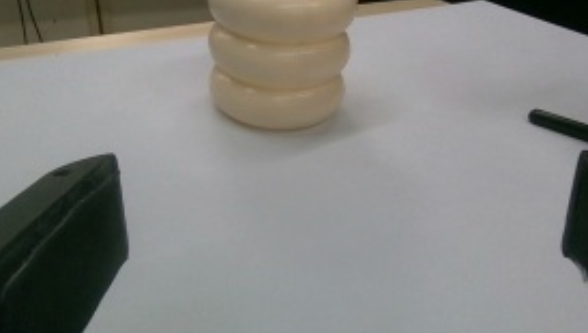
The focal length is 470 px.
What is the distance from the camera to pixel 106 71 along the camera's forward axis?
393mm

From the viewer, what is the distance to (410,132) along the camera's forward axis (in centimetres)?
34.7

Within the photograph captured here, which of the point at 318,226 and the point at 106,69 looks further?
the point at 106,69

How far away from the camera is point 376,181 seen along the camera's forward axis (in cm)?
29.3

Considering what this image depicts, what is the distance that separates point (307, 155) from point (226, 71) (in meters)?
0.081

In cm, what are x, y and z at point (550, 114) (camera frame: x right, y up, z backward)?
(20.5, 4.1, -36.7)

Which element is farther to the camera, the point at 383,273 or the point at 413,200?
the point at 413,200

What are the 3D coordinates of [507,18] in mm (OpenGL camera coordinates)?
(293, 203, -621)

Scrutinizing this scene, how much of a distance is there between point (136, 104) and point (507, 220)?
268 millimetres

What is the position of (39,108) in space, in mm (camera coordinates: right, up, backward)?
(-184, 42, -336)

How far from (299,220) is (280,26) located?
0.119 m

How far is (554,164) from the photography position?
1.064ft

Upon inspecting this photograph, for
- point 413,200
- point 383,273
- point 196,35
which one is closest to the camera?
point 383,273

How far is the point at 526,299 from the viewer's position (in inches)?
8.78

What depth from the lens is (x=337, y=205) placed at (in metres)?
0.272

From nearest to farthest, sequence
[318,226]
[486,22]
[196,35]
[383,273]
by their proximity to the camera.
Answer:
[383,273] < [318,226] < [196,35] < [486,22]

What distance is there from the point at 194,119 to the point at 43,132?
0.326 feet

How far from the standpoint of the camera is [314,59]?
1.001ft

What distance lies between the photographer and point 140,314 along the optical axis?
0.202 meters

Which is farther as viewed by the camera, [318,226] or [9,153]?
[9,153]

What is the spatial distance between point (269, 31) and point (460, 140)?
0.163 metres

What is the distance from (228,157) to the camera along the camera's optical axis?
11.87 inches

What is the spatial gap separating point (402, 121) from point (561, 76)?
22.1 cm
